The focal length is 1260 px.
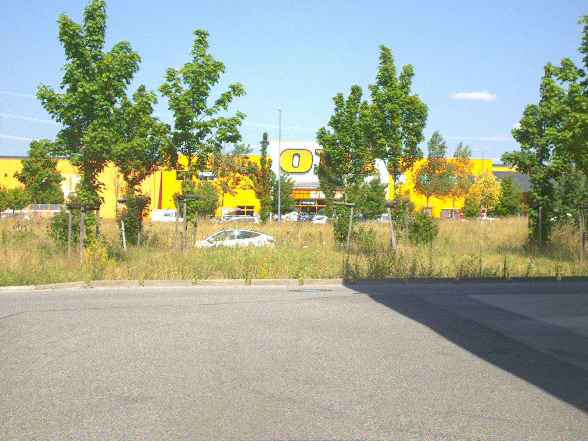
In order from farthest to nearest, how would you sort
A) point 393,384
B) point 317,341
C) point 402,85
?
point 402,85
point 317,341
point 393,384

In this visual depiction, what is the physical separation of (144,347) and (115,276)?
1291 cm

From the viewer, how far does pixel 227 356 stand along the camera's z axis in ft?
43.5

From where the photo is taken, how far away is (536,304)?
20677mm

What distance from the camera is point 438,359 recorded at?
12952 millimetres

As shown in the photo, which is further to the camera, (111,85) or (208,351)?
(111,85)

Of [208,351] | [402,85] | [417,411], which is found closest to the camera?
[417,411]

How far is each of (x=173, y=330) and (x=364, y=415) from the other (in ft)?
22.5

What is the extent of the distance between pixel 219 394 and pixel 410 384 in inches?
68.7

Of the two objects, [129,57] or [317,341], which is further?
[129,57]

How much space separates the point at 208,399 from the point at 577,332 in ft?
23.4

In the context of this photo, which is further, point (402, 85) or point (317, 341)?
point (402, 85)

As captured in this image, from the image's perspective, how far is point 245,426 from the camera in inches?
353

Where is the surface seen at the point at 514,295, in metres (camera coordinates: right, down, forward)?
(3.95, 1.34, 22.57)

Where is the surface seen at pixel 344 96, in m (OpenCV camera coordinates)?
(1.56, -3.81, 38.85)

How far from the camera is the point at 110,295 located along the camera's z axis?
2366 centimetres

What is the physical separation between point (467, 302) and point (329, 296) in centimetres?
258

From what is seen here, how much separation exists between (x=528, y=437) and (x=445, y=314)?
9.89 m

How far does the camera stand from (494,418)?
9.17 m

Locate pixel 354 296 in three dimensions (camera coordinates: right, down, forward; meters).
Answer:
(1.06, 1.33, 22.16)

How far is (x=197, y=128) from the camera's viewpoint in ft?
110

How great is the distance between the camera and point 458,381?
1123 cm

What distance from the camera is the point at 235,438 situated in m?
8.45
